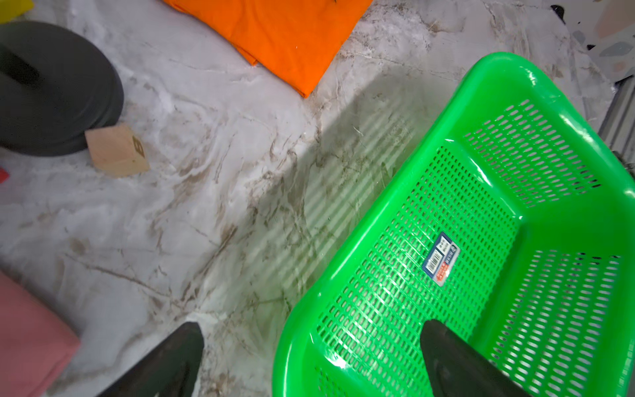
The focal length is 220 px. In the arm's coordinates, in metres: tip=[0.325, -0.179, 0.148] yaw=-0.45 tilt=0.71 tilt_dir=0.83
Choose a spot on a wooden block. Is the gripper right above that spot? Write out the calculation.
Wooden block: pixel (115, 148)
Spot straight below the gripper: (296, 305)
Error right in the picture: about -0.141 m
Error up in the picture: about 0.110 m
Picture right, in the arm's axes = (cos(yaw), sin(yaw)) = (cos(-0.45), sin(-0.45)) = (0.900, -0.435)
Picture up, in the arm's axes = (-sin(yaw), cos(yaw)) = (0.435, 0.900)
Move = error right * picture right + error up * picture up = -0.141 * (0.900, -0.435) + 0.110 * (0.435, 0.900) = (-0.079, 0.160) m
New position = tip + move = (0.325, -0.179) + (-0.079, 0.160) = (0.246, -0.019) m
Distance to move = sqrt((-0.079)^2 + 0.160^2) = 0.178 m
Lined up (within 0.02 m)? 0.178 >= 0.02, so no
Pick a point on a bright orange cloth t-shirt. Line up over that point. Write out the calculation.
Bright orange cloth t-shirt: pixel (289, 35)
Spot straight below the gripper: (296, 305)
Error right in the picture: about 0.000 m
Error up in the picture: about 0.264 m
Picture right, in the arm's axes = (cos(yaw), sin(yaw)) = (cos(-0.45), sin(-0.45)) = (0.900, -0.435)
Picture up, in the arm's axes = (-sin(yaw), cos(yaw)) = (0.435, 0.900)
Move = error right * picture right + error up * picture up = 0.000 * (0.900, -0.435) + 0.264 * (0.435, 0.900) = (0.115, 0.238) m
New position = tip + move = (0.325, -0.179) + (0.115, 0.238) = (0.440, 0.059) m
Distance to move = sqrt(0.115^2 + 0.238^2) = 0.264 m
Lined up already (within 0.02 m)? 0.264 >= 0.02, so no
